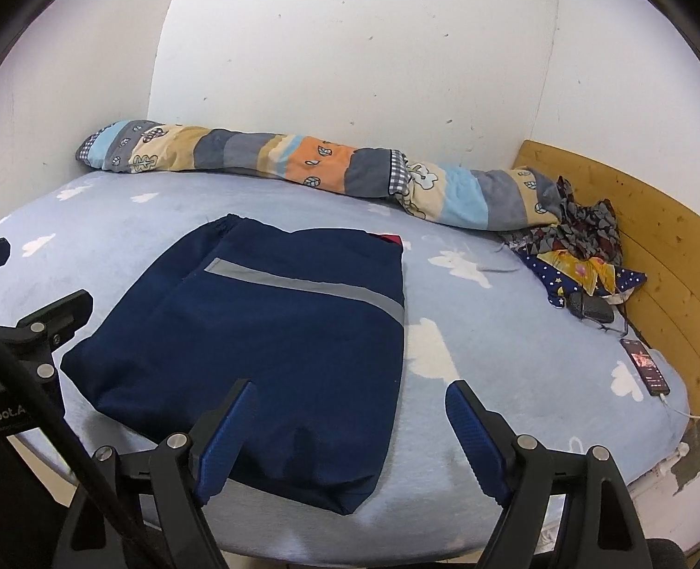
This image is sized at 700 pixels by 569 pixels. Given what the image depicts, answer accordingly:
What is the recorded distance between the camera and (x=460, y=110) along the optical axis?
109.6 centimetres

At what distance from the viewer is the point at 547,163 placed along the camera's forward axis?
3.136 ft

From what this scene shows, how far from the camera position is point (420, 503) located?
0.483 feet

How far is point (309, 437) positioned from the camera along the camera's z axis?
0.560ft

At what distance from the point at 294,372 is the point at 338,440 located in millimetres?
66

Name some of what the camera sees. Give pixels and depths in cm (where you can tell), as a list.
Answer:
- phone [646,366]
- dark blue clothes [274,347]: 23.2 cm
- long striped blanket roll [309,167]: 72.1 cm
- wooden headboard [658,264]

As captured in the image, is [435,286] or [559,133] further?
[559,133]

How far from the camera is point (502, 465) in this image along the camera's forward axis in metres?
0.060

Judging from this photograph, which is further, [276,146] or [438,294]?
[276,146]

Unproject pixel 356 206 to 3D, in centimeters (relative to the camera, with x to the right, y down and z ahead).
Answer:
(1.7, -19.4, 69.0)

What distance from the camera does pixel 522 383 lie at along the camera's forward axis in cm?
25.6

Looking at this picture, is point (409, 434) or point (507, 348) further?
point (507, 348)

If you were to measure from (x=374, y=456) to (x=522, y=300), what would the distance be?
16.41 inches

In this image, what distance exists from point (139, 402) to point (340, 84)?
53.07 inches

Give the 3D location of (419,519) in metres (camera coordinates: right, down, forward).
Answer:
(0.046, 0.155, 0.137)

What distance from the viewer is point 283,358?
223 mm

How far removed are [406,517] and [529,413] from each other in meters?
0.167

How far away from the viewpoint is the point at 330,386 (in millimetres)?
210
